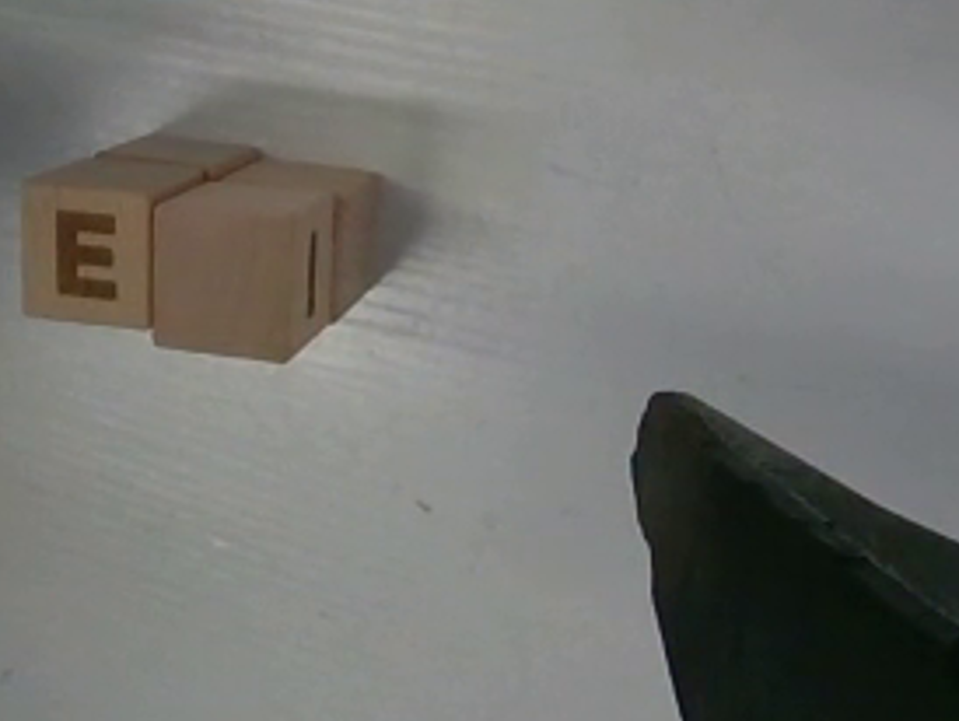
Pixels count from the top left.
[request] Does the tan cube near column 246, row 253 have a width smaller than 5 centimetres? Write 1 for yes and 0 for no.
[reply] 1
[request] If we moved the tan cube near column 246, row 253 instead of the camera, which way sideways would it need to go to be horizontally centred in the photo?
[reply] right
